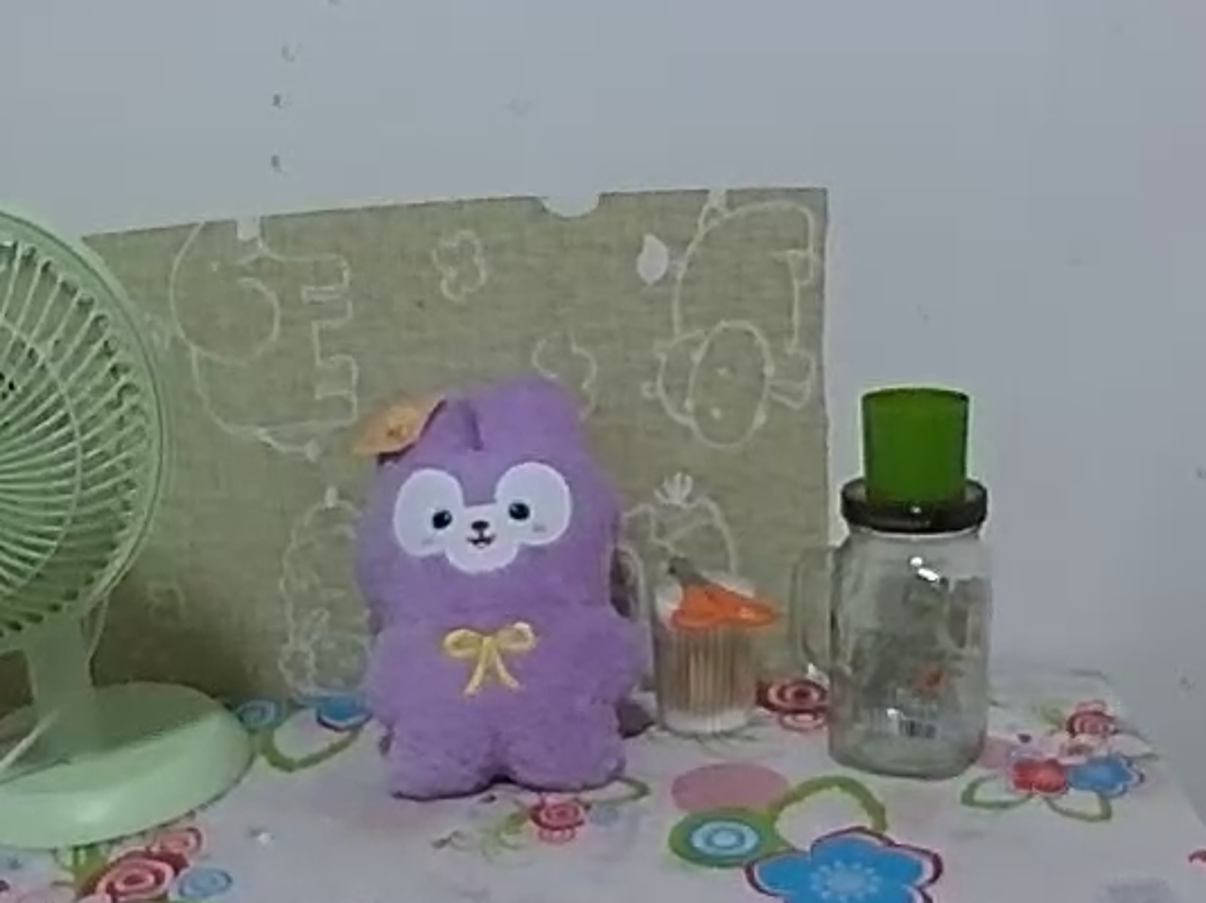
Operator: When the green lid is spotted after the purple plush toy during a straight side-to-side glance across the photo, toward which side, right or left, is the glance moving?
Robot: right
Operator: If a robot misplaced the green lid onto the purple plush toy's location, which direction in the image fixes it, left or right?
Robot: right
